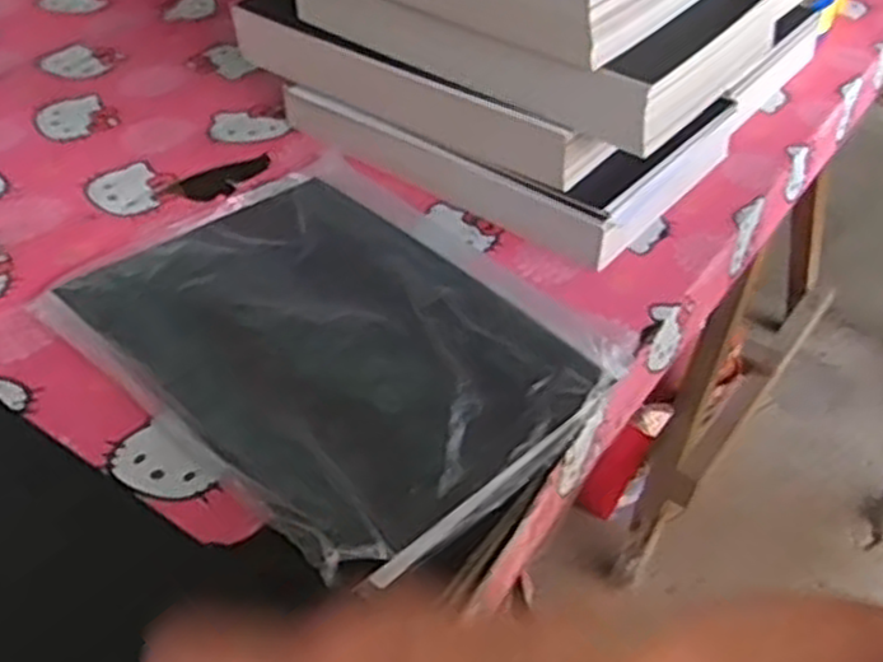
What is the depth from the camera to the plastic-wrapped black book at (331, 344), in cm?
71.3
